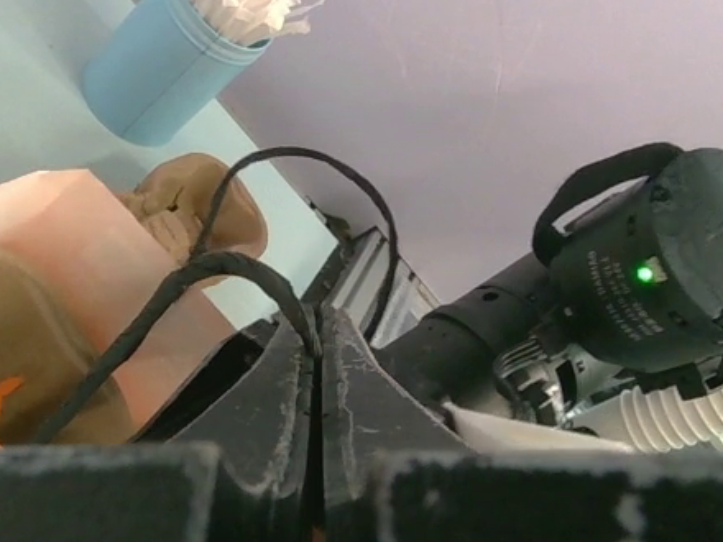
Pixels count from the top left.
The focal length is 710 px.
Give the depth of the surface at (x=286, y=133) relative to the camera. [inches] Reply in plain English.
The distance between the lens and the surface at (x=286, y=133) is 33 in.

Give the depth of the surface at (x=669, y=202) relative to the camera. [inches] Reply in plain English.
The distance between the lens and the surface at (x=669, y=202) is 8 in.

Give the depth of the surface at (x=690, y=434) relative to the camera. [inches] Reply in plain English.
The distance between the lens and the surface at (x=690, y=434) is 26 in.

